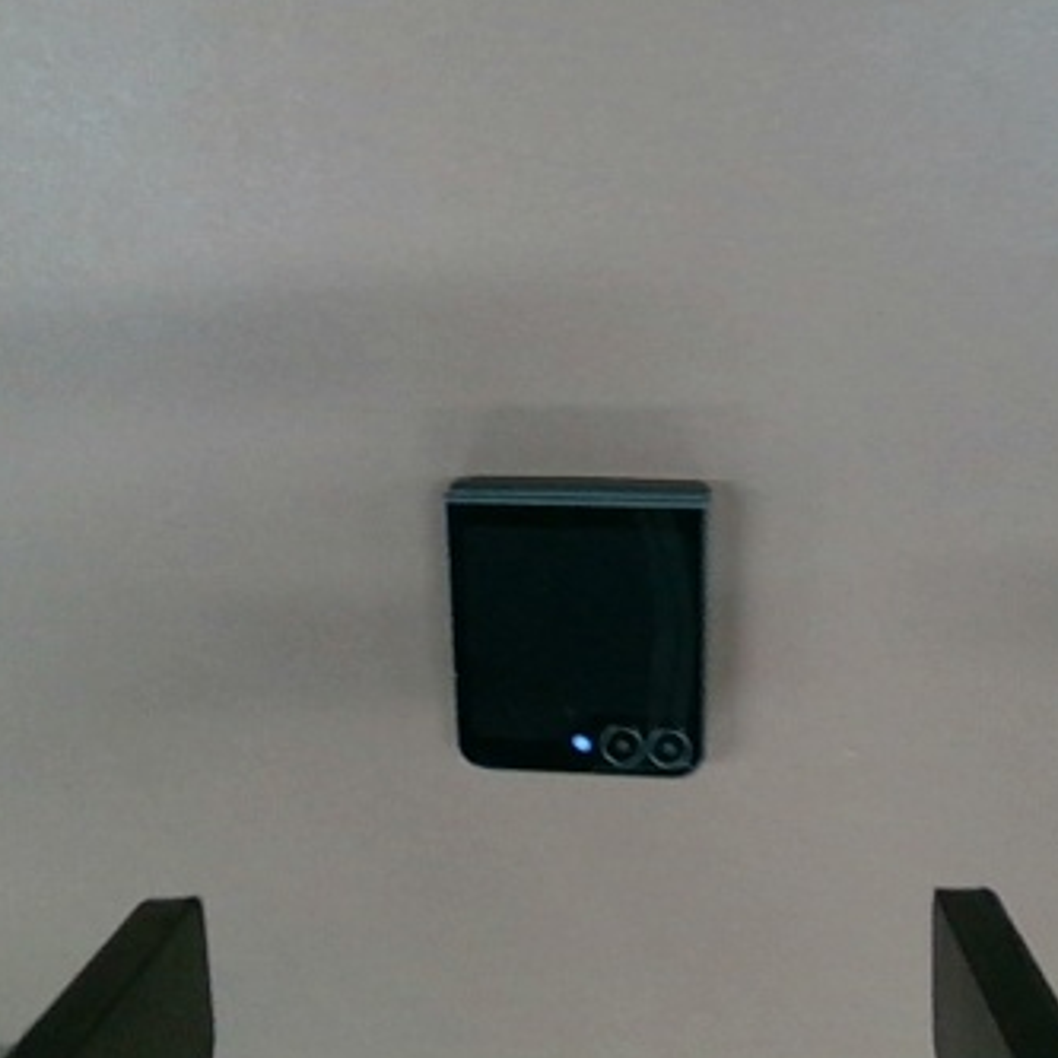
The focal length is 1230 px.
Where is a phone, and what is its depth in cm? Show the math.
Location: (579, 624)
Edges: (573, 772), (578, 477)
Apparent size = √((578 - 573)² + (772 - 477)²) = 295 px
Physical size ≈ 8.4 cm
Depth = focal length · physical size / apparent size = 1230 · 8.4 / 295 = 35.0 cm
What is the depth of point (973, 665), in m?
0.342
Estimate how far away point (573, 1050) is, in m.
0.384
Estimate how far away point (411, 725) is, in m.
0.362
